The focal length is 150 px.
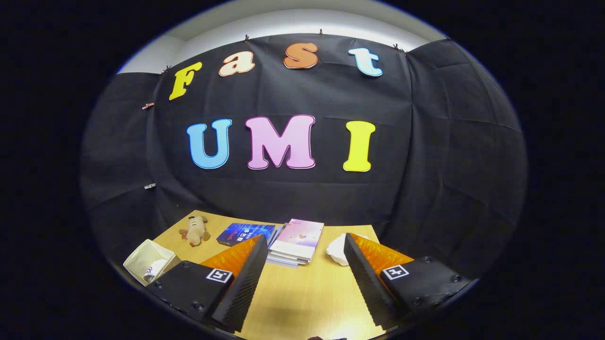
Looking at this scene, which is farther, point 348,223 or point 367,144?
point 348,223

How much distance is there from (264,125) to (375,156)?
652 mm

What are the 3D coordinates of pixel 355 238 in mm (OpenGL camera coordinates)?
(45, -66, -128)

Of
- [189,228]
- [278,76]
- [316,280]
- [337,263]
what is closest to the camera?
[316,280]

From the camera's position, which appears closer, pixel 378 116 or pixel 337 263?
pixel 337 263

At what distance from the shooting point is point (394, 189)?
89.1 cm

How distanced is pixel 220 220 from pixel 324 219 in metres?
0.644

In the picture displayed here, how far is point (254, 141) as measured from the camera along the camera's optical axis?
2.588ft

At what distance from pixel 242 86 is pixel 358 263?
3.318 feet

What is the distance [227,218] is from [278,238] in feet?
1.577

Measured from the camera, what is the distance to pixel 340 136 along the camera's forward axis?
80.1cm

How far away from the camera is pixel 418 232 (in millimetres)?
840

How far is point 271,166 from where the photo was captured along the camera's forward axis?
829 mm

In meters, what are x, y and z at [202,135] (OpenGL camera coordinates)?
(-0.657, 0.291, -0.780)

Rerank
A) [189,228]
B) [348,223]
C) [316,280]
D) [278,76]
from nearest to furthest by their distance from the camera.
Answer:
[316,280], [189,228], [278,76], [348,223]

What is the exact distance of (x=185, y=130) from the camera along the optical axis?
2.522 ft

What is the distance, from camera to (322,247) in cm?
59.5

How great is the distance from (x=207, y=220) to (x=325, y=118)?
97.7cm

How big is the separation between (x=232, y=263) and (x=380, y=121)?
956mm

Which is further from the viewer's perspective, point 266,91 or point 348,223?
point 348,223

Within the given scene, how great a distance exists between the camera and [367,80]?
0.714 meters

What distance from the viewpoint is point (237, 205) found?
0.892 metres

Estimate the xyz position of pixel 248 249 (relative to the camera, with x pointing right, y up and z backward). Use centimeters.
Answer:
(-4.9, -7.1, -11.0)
